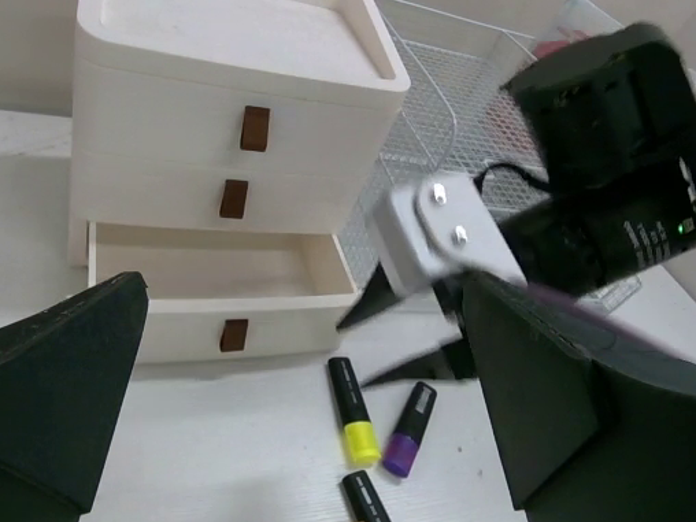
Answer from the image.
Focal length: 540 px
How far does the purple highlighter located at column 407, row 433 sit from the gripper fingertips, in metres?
0.394 metres.

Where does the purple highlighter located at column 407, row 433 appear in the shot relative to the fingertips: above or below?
In the shot, the purple highlighter located at column 407, row 433 is below the fingertips.

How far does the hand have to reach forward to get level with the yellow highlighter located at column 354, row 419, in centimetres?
Still 8.6 centimetres.

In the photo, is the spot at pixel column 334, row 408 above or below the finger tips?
In the photo, the spot at pixel column 334, row 408 is below the finger tips.

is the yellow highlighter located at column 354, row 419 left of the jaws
No

